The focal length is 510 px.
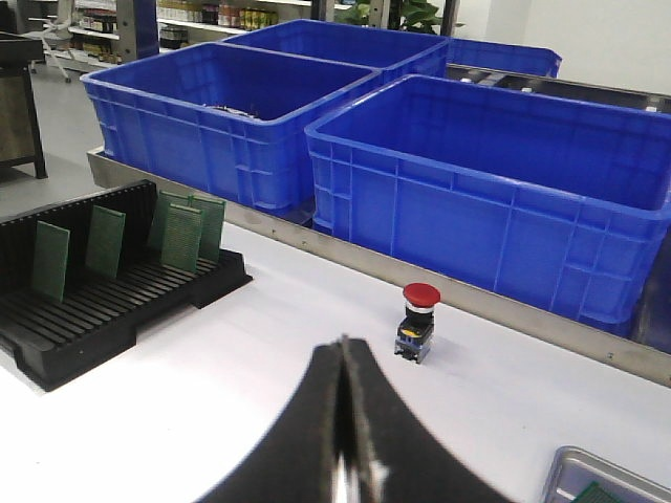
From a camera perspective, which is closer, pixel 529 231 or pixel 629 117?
pixel 529 231

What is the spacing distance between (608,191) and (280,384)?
0.58 meters

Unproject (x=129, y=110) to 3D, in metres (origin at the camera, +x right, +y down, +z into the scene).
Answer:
(-0.329, -0.210, 0.843)

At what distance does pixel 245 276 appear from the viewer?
659 mm

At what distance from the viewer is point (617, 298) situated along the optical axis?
542 millimetres

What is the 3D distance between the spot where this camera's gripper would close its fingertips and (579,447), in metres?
0.41

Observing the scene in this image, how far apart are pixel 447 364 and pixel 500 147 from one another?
17.27 inches

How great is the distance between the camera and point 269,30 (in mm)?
1246

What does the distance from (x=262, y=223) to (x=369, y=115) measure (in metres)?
0.23

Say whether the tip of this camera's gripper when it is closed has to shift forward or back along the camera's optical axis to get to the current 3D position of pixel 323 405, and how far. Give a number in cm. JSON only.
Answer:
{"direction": "back", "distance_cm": 3.1}

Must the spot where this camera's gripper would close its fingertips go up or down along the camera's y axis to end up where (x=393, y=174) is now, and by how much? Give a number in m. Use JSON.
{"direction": "up", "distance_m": 0.110}

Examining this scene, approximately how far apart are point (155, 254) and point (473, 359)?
402 millimetres

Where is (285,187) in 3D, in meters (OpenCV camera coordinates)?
(-0.069, -0.078, 0.765)

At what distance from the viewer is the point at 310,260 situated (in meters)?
0.73

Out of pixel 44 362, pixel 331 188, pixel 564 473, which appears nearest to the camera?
pixel 564 473

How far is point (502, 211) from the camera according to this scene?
0.56 metres

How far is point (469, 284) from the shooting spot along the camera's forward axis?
626 mm

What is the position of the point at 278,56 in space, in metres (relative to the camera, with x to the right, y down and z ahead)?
(-0.106, -0.360, 1.016)

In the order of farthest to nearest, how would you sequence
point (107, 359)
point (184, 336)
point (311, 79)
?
point (311, 79)
point (184, 336)
point (107, 359)

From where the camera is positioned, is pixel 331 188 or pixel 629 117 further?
pixel 629 117

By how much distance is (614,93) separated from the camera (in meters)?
1.32

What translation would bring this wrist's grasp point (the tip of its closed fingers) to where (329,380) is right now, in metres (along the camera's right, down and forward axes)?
(-0.003, -0.006, -0.023)

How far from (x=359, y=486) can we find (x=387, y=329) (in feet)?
1.74

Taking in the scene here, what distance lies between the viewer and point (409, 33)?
118.4cm

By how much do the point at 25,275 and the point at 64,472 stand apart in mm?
266

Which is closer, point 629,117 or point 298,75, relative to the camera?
point 629,117

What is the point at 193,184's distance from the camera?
2.787ft
